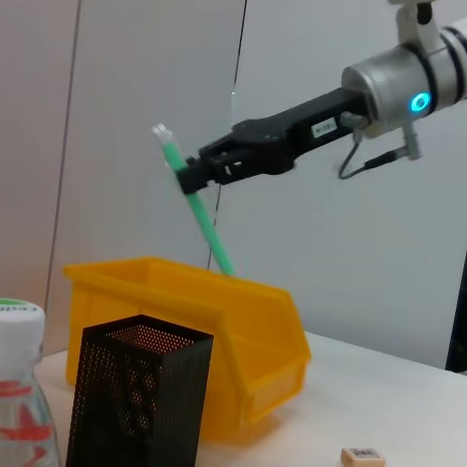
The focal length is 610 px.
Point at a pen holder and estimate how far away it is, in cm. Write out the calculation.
Pixel: (143, 369)
Endpoints: (76, 387), (203, 403)
Size in pixels = √((203 − 76)² + (403 − 387)²) = 128 px
Physical size ≈ 9.6 cm
Distance from the camera = focal length × physical size ÷ size in pixels = 610 × 9.6 ÷ 128 = 45.8 cm
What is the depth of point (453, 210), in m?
0.920
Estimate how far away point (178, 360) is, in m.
0.431
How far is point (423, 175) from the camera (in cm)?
92.6
